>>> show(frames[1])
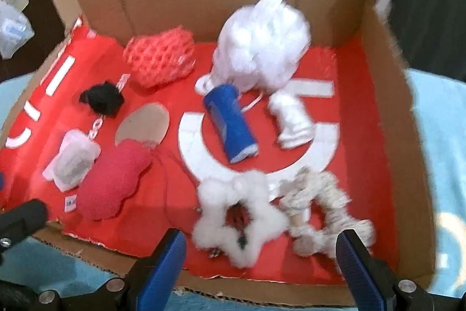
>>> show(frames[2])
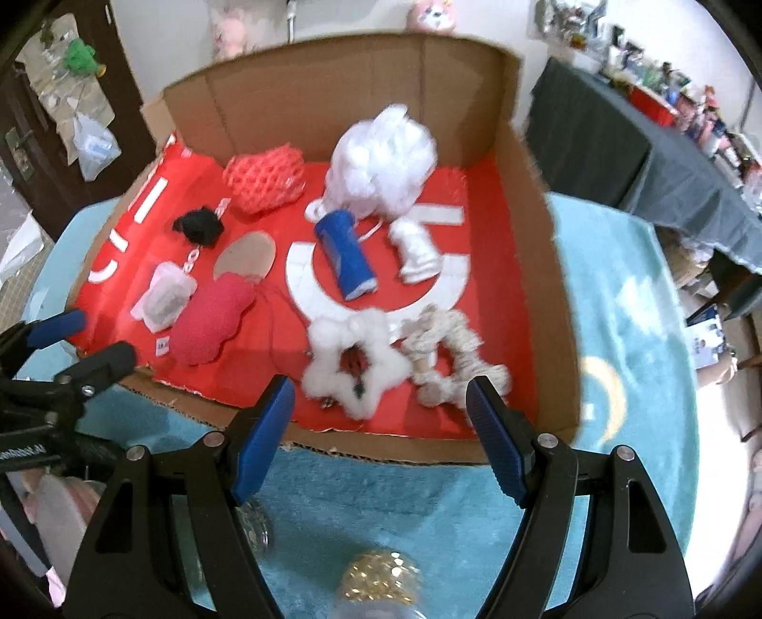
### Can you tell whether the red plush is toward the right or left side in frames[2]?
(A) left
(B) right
A

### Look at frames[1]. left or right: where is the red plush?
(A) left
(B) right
A

